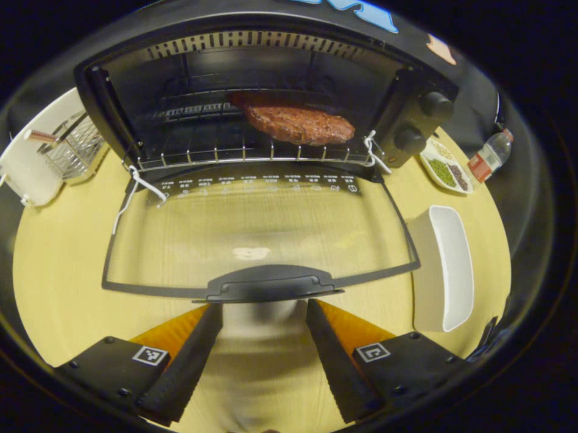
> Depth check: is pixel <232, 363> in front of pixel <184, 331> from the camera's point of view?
no
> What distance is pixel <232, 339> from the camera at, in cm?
about 14 cm
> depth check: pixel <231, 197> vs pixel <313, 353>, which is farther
pixel <231, 197>
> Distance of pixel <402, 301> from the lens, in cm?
about 18 cm
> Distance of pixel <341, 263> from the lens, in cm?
about 18 cm
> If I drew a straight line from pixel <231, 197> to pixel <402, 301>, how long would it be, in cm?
about 24 cm
